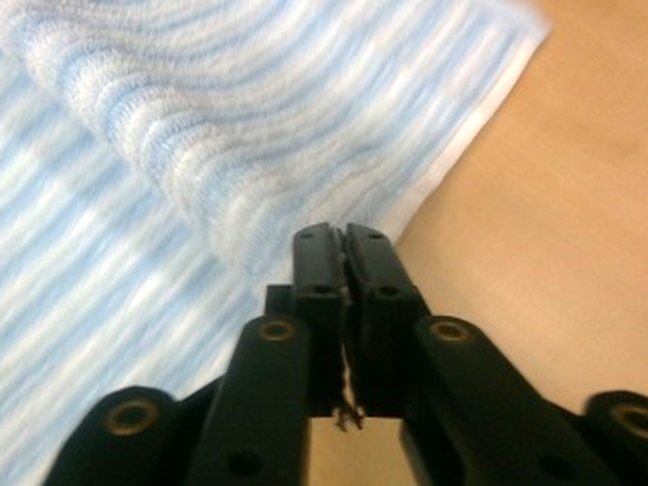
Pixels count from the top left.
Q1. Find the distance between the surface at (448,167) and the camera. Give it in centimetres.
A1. 17.7

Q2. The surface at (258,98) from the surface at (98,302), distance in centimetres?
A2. 9.9

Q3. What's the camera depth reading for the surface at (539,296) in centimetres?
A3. 16.7

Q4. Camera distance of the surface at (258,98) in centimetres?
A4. 17.4

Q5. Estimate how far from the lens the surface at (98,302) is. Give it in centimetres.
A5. 15.3

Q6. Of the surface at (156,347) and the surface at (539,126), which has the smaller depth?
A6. surface at (156,347)

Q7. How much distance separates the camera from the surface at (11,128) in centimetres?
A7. 16.7

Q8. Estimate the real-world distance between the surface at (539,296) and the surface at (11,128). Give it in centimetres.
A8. 21.5

